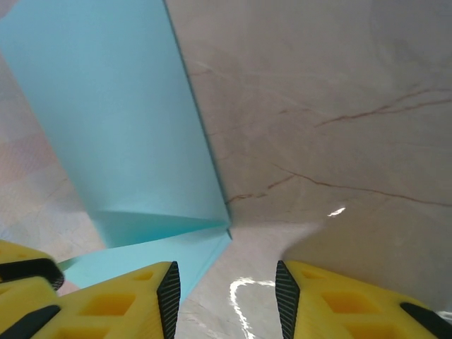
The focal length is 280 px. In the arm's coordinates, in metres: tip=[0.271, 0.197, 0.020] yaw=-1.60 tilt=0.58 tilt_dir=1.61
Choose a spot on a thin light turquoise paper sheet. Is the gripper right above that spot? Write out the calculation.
Thin light turquoise paper sheet: at (96, 65)
Where the gripper would land: (243, 254)
Error right in the image ≈ -0.062 m
Error up in the image ≈ 0.061 m
Image right, in the arm's axes = (cos(yaw), sin(yaw)) = (cos(-1.60), sin(-1.60)) = (-0.029, -1.000)
Image up, in the arm's axes = (-sin(yaw), cos(yaw)) = (1.000, -0.029)
Move = error right × image right + error up × image up = -0.062 × (-0.029, -1.000) + 0.061 × (1.000, -0.029) = (0.063, 0.060) m
Target = tip + move = (0.271, 0.197) + (0.063, 0.060) = (0.334, 0.257) m
Distance to move = √(0.063² + 0.060²) = 0.087 m
Lined up (within 0.02 m)? 0.087 ≥ 0.02, so no
